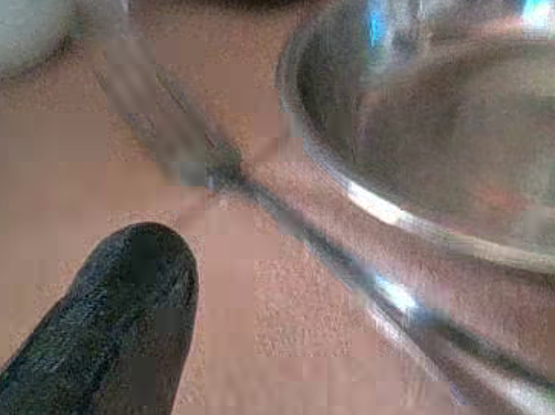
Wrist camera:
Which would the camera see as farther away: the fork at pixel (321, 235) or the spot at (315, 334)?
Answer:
The fork at pixel (321, 235).
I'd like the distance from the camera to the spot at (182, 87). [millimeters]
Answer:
240 millimeters.
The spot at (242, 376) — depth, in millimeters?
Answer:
142 millimeters.
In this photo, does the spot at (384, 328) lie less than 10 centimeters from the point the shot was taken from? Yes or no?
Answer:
No.
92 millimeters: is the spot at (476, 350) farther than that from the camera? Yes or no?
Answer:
Yes.
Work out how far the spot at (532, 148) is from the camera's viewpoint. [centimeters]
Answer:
18.8 centimeters.
